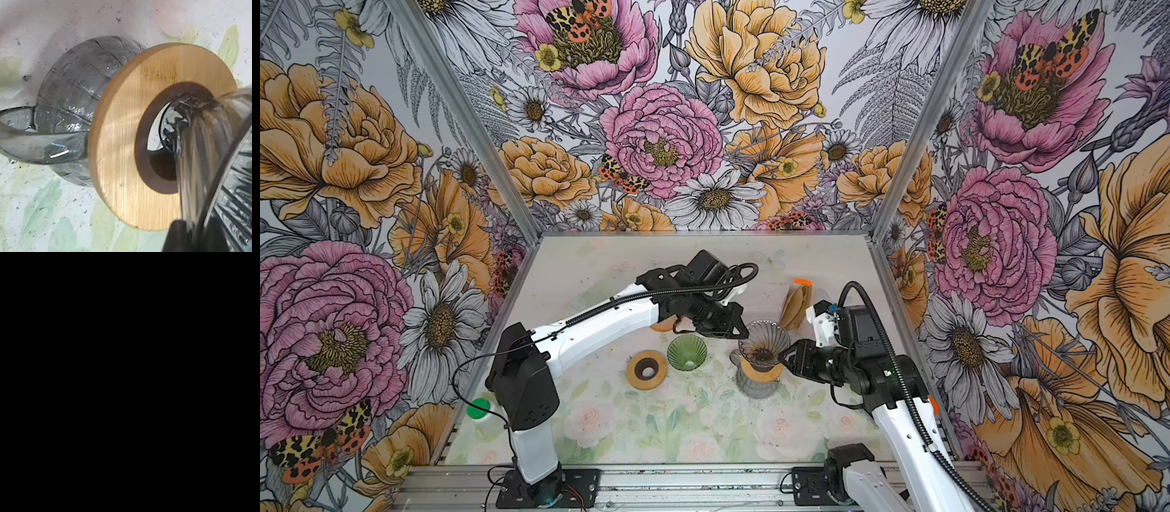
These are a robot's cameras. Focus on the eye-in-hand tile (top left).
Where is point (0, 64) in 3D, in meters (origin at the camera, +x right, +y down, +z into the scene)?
(-0.082, -0.042, 0.232)

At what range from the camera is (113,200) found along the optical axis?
169 millimetres

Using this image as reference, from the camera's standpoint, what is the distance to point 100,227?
0.304 metres

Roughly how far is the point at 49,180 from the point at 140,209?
11.3cm

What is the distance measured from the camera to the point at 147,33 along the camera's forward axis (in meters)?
0.273

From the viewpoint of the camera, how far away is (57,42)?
0.797 ft

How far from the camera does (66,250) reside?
295mm

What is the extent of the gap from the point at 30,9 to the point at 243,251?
0.196m

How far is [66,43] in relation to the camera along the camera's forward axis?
24.6 centimetres

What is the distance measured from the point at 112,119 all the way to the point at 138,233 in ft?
0.650

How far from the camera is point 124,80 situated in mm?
153

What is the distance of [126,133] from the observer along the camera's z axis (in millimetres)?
161

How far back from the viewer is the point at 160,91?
0.164m

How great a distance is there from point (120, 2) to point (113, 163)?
145mm

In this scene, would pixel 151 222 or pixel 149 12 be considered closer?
pixel 151 222

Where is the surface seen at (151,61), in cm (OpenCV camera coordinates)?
(1.3, -3.1, 15.6)

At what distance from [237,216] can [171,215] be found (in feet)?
0.147

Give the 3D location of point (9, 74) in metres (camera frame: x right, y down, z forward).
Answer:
(-0.078, -0.036, 0.235)

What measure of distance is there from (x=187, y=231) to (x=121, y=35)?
0.196m
